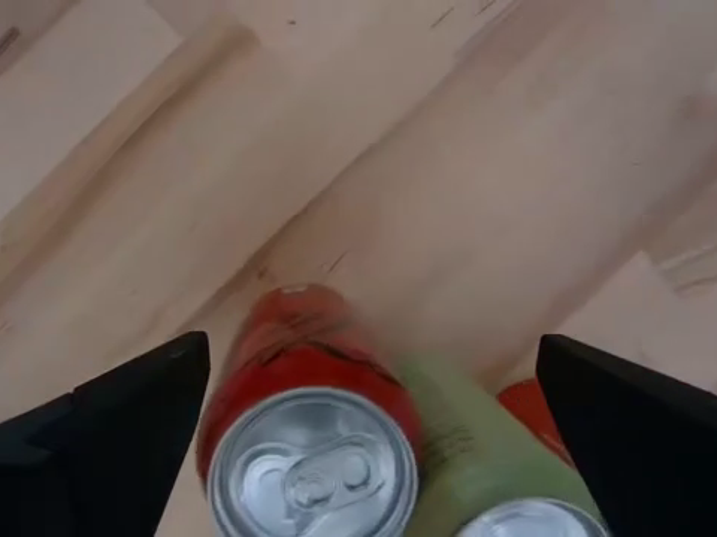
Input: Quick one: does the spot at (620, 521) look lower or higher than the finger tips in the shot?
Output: Lower
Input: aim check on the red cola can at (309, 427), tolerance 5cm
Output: Yep
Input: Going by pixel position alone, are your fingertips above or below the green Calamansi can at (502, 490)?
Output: Above
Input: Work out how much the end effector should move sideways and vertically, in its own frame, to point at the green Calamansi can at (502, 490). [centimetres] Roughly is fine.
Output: 4 right; 5 down
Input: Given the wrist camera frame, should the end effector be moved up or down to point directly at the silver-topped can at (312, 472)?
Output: down
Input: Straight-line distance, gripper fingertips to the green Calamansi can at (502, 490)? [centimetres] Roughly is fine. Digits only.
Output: 6
